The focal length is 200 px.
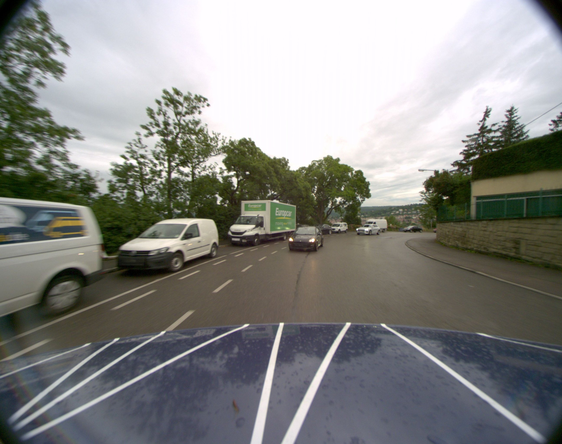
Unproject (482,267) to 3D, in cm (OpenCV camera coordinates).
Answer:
(848, 185, 837)

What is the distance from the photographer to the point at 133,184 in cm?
1277

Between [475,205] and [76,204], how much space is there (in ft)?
69.9

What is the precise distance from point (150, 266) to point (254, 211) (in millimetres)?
10033

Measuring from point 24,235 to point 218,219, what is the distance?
46.6ft

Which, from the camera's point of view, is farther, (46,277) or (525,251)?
(525,251)

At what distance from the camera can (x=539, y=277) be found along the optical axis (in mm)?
6768

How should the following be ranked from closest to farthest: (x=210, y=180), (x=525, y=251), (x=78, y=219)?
(x=78, y=219) < (x=525, y=251) < (x=210, y=180)

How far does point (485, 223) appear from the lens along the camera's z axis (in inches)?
382

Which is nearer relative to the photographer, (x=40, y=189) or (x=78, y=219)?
(x=78, y=219)

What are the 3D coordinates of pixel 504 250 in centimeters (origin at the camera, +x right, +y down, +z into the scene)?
(964, 115, 857)

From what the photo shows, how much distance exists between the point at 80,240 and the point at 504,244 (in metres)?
14.4

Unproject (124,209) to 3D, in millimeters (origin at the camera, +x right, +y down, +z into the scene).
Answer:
(-8473, -797, 10582)

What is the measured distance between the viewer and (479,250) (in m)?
10.2

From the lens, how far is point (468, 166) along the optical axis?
25.6 meters

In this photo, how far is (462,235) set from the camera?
39.4 ft

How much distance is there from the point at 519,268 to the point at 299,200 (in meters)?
19.5

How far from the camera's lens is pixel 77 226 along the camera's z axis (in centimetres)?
382

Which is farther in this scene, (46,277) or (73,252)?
(73,252)

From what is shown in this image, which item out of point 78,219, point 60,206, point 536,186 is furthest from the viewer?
point 536,186

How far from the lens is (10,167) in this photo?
6.29 m

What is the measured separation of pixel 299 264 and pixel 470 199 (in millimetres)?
13393

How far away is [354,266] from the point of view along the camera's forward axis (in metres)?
8.52
